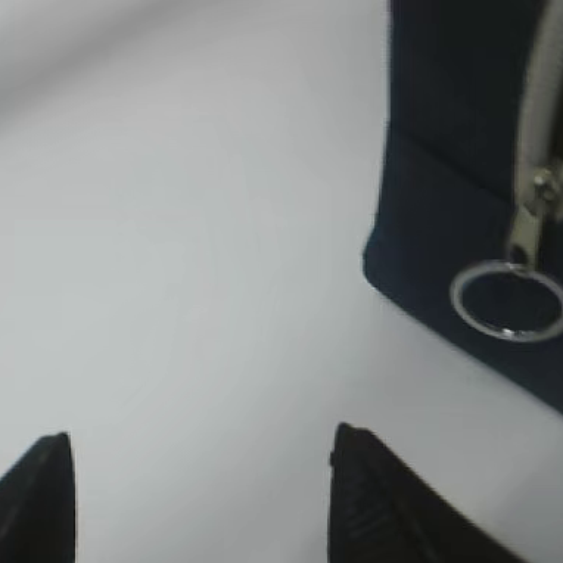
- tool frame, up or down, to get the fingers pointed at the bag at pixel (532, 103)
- up
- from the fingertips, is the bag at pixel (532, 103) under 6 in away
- yes
